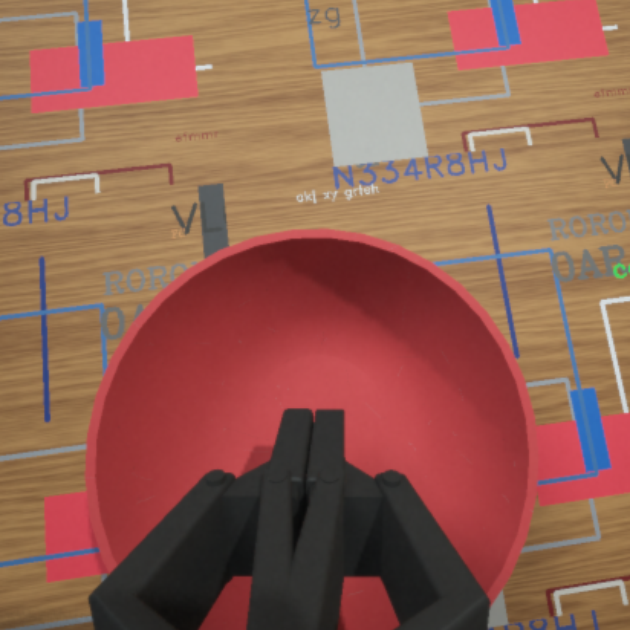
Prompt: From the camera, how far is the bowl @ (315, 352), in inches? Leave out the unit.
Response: 6.8

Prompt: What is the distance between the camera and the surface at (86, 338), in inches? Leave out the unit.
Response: 7.1

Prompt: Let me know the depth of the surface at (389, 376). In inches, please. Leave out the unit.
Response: 6.7

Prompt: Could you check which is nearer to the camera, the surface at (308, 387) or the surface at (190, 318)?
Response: surface at (190, 318)

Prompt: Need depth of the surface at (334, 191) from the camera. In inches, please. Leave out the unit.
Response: 7.3

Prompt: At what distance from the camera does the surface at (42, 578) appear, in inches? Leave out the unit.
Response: 6.8

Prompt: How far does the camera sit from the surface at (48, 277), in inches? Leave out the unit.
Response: 7.3

